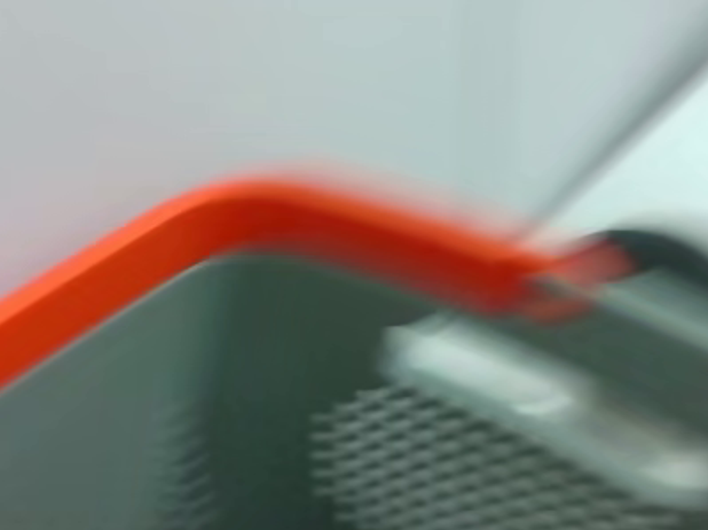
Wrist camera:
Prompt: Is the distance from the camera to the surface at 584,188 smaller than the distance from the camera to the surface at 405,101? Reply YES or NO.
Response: NO

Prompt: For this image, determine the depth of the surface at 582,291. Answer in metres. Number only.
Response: 0.316

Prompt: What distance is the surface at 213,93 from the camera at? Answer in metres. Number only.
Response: 0.349

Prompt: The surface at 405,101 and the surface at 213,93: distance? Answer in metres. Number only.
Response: 0.113

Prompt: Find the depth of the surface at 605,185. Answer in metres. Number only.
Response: 0.643

